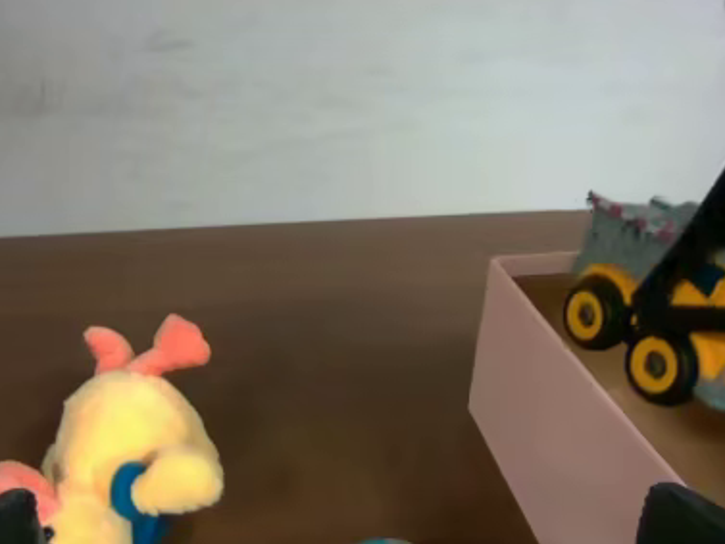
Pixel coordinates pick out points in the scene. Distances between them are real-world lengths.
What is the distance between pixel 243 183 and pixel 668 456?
0.433 m

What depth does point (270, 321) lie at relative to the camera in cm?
46.6

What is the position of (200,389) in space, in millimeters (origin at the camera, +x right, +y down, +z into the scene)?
(-103, 75, 391)

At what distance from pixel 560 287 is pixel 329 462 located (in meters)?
0.156

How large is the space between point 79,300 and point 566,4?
505 mm

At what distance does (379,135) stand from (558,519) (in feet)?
1.394

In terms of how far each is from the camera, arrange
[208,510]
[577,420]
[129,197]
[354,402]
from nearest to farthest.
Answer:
[577,420] → [208,510] → [354,402] → [129,197]

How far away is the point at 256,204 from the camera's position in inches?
24.45

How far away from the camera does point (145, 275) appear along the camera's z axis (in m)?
0.524

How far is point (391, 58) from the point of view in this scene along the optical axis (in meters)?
0.584

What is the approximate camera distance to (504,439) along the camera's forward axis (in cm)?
32.7

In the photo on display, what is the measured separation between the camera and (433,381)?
0.405 m

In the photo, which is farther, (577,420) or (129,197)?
(129,197)

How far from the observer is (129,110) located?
56.1 cm

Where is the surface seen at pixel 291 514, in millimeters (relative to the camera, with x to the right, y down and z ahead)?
(-36, 121, 304)

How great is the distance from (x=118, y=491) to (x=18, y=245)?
1.322 feet

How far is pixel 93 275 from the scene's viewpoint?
0.522 m

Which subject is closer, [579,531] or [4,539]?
[4,539]

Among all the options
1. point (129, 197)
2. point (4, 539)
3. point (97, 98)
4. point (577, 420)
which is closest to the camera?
point (4, 539)

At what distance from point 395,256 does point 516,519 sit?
30.1 cm

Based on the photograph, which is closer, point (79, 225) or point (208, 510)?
point (208, 510)

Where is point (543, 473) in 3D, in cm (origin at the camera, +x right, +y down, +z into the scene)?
(8.3, 9.3, 28.6)

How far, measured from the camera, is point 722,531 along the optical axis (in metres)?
0.075
